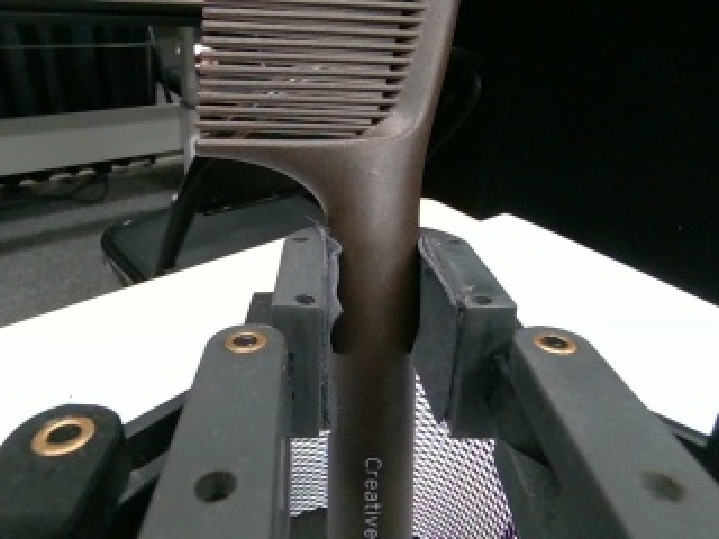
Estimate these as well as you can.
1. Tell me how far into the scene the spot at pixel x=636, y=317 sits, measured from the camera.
roughly 359 mm
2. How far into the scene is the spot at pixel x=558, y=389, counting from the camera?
roughly 65 mm
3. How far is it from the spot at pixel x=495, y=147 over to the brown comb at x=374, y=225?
roughly 1250 mm
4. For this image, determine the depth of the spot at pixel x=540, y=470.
roughly 71 mm
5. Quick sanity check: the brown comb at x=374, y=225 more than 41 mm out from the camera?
yes
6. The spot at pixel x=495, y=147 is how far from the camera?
roughly 1261 mm
